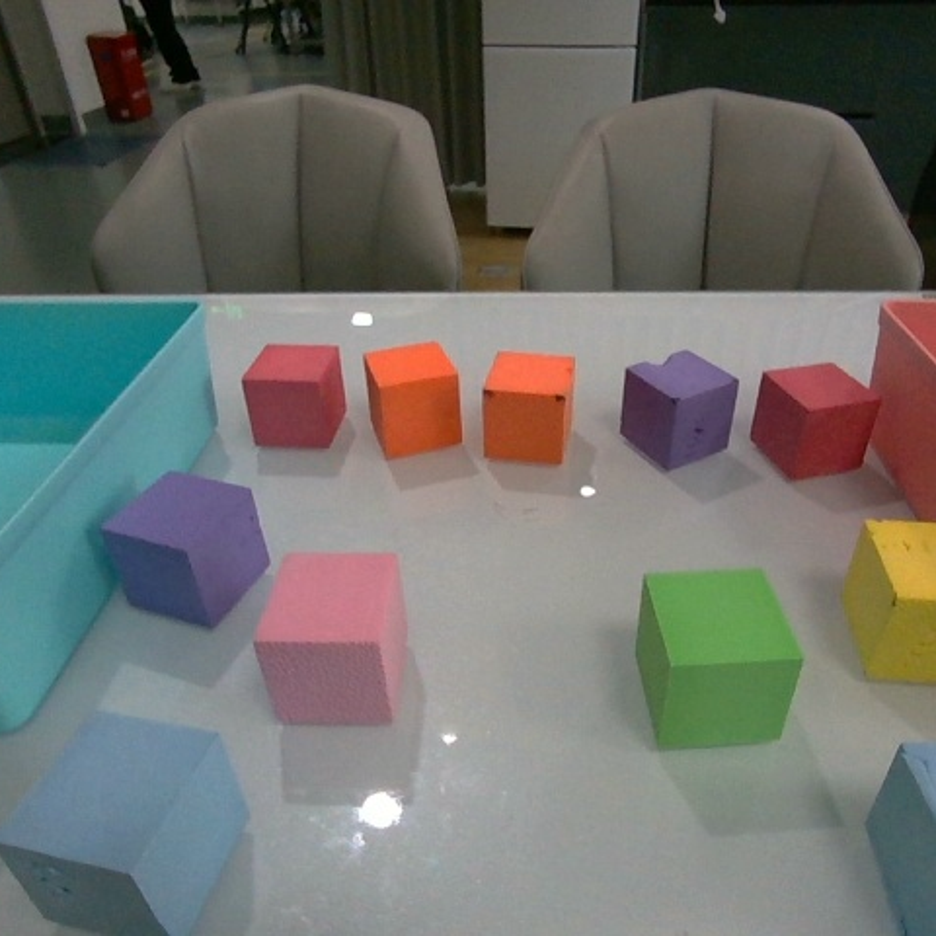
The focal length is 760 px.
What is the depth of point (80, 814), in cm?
28.7
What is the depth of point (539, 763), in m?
0.377
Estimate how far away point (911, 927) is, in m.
0.298
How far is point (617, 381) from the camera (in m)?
0.572
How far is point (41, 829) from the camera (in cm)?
27.8
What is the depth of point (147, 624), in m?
0.440
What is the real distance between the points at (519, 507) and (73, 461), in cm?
27.8
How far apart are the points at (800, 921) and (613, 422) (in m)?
0.360
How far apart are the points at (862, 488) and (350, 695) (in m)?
0.389
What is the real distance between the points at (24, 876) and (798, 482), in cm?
48.7
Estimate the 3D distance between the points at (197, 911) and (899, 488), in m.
0.494
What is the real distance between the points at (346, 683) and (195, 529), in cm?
12.8
